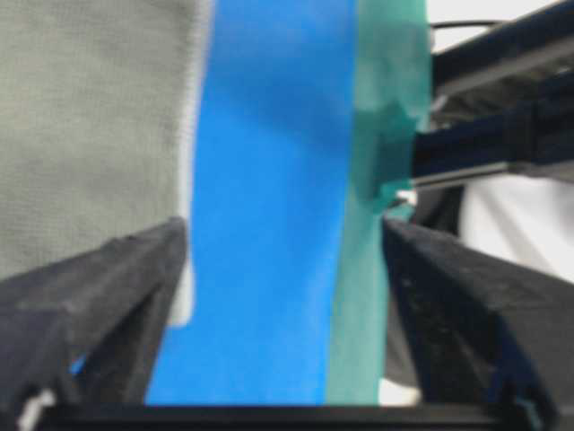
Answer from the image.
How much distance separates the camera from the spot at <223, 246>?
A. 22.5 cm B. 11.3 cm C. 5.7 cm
A
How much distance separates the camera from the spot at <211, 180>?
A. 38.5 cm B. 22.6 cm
B
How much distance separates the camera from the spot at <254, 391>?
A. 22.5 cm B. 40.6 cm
A
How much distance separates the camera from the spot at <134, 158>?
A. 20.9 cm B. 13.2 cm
A
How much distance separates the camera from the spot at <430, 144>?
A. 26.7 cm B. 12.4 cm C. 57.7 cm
A
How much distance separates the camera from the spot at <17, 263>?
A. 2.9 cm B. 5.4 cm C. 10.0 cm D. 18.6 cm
D
